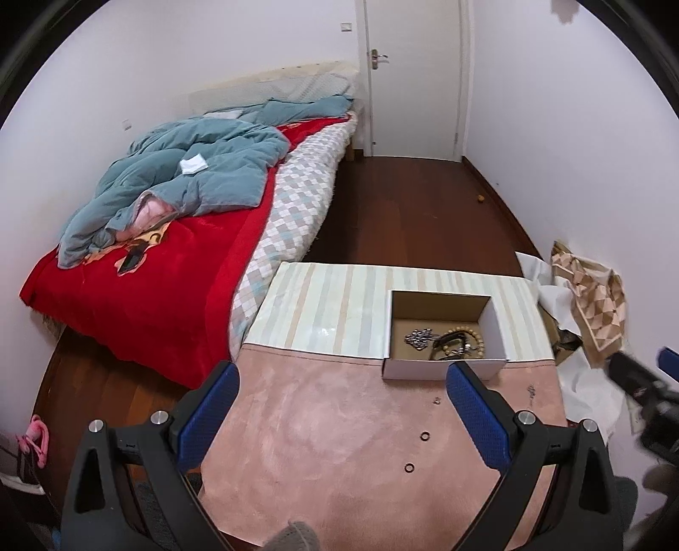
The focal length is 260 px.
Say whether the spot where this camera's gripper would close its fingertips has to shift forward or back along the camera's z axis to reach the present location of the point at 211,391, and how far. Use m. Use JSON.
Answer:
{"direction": "back", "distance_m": 0.050}

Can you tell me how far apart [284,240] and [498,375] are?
53.0 cm

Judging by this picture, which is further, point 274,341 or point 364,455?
point 274,341

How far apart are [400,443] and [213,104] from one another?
2680 mm

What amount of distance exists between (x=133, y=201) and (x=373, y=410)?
101.9cm

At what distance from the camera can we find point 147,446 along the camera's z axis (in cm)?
4.8

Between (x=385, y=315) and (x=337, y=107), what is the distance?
1.740 metres

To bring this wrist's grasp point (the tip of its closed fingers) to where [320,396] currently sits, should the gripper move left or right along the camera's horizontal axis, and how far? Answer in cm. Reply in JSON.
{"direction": "left", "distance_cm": 3.1}

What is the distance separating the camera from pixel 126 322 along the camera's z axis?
1.544 feet

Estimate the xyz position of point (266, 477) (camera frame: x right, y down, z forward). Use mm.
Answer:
(-103, 259, 275)

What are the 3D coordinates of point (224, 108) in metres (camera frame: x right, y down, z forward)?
(-1.058, -1.624, 1.762)

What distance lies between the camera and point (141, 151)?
0.787 metres

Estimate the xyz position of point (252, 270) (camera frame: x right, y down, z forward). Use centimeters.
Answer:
(-17.8, -3.5, 50.1)

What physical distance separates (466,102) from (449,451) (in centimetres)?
248.6

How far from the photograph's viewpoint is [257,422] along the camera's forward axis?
33.3cm

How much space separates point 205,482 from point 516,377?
0.517 m

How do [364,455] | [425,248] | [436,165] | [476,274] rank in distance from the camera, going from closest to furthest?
[364,455] → [476,274] → [425,248] → [436,165]

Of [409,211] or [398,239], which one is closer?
[398,239]

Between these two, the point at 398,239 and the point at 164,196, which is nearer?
the point at 164,196

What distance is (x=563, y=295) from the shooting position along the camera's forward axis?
0.687m

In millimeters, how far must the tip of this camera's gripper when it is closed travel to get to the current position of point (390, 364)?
224

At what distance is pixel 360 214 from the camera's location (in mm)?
1498

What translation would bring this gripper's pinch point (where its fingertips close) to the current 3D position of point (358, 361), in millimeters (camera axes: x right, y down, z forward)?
(28, 81, 268)

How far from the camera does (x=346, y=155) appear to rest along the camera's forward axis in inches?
83.90

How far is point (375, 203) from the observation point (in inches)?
62.51

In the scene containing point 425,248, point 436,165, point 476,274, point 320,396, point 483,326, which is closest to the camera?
point 320,396

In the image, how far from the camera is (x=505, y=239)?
1.299 meters
